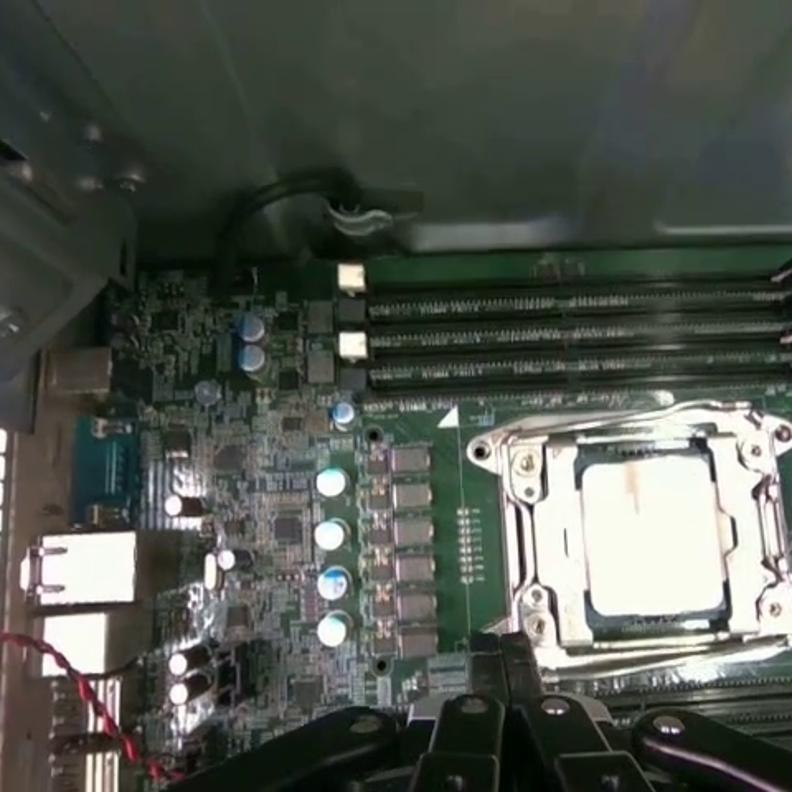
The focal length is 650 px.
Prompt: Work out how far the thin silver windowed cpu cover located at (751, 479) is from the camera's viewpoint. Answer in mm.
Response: 195 mm

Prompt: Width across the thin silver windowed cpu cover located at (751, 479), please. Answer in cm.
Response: 8.3 cm

